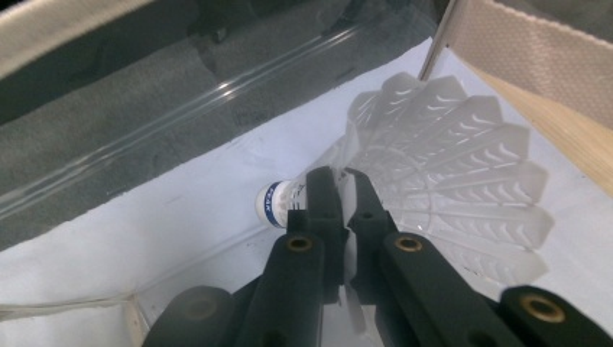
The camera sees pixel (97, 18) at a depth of 0.08 m.
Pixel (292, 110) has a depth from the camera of 0.32 m.
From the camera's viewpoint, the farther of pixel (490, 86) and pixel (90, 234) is pixel (490, 86).
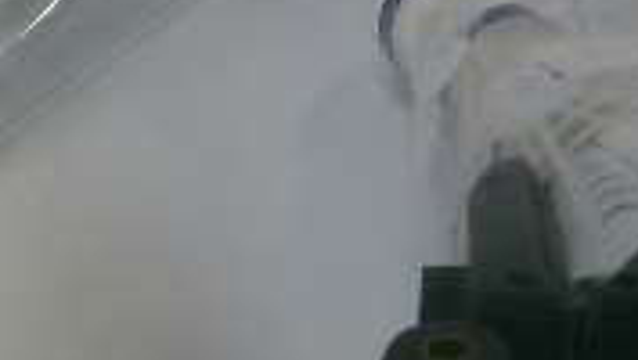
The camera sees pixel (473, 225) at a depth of 0.09 m.
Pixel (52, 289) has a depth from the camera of 0.20 m.
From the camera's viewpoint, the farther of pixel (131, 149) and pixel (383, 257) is pixel (131, 149).
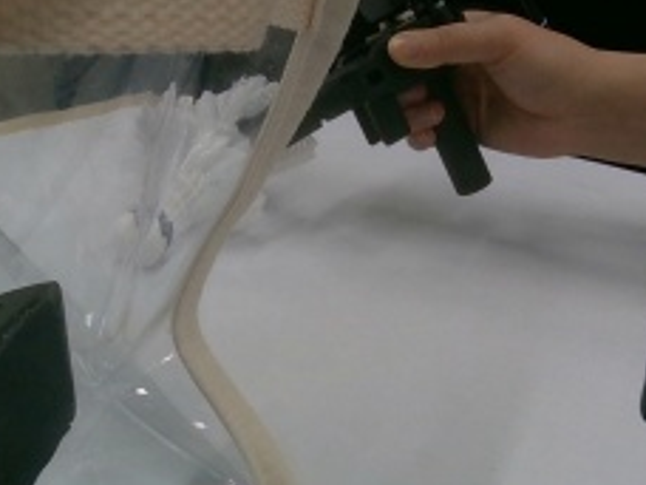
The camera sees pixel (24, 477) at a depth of 0.07 m.
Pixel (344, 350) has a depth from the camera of 0.26 m.
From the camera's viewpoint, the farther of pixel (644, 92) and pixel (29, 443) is pixel (644, 92).
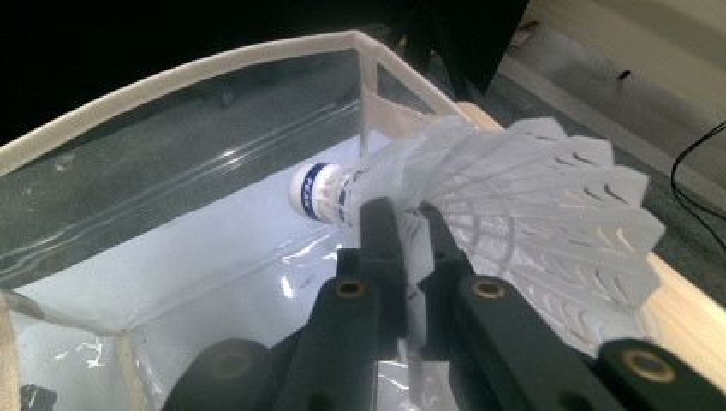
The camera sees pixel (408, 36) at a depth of 1.44 m.
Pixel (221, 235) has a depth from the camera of 0.37 m.
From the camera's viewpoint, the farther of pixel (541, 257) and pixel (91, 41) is pixel (91, 41).
